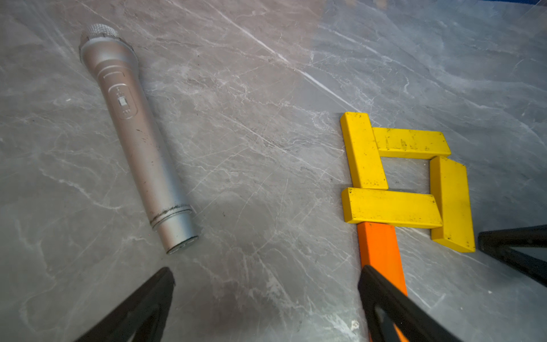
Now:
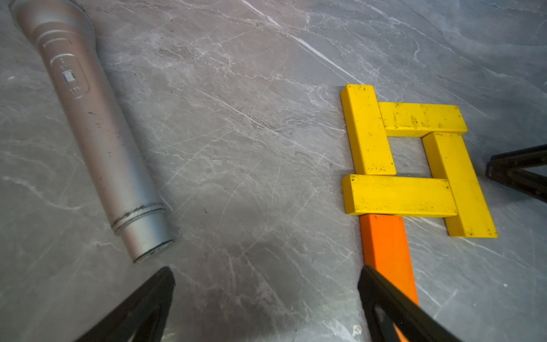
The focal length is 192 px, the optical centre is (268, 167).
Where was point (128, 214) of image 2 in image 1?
[166, 211]
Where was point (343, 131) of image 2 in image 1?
[342, 151]
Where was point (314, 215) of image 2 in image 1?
[316, 222]
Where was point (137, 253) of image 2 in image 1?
[170, 245]
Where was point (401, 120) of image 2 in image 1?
[392, 143]
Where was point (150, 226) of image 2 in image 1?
[181, 223]
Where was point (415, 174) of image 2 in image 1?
[406, 190]
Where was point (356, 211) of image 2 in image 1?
[353, 219]
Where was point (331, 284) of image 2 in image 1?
[332, 282]
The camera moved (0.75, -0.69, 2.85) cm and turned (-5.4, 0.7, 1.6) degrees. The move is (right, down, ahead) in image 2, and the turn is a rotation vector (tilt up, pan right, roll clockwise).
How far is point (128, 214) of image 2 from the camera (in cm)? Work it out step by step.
In image 1: (166, 211)
Lens distortion: small
With the camera's turn undone = (166, 211) rotated by (5.4, -0.7, -1.6) degrees = (166, 195)
Disparity in x = 166 - 128 = 38 px
Pixels from centre = 166 - 268 = -102 px
Depth = (focal length * move right - pixels from centre * move ahead) / disparity = (192 * 0.75 - (-102) * 2.85) / 38 = (144 - (-290.7)) / 38 = 434.7 / 38 = 11.4 cm
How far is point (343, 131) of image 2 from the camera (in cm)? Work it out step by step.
In image 1: (342, 151)
Lens distortion: small
With the camera's turn undone = (342, 151) rotated by (5.4, -0.7, -1.6) degrees = (340, 131)
Disparity in x = 340 - 343 = -3 px, too small to triangulate
Depth ~ 19.1 cm
